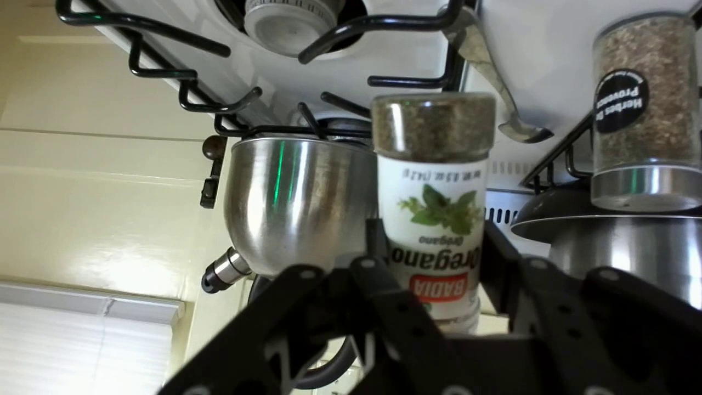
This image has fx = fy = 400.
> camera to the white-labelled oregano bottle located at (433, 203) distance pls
13.3 cm.
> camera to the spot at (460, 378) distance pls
7.3 cm.
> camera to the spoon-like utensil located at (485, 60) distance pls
25.0 cm.
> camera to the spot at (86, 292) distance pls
92.5 cm.
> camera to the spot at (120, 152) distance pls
104.6 cm.
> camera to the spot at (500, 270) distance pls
13.6 cm.
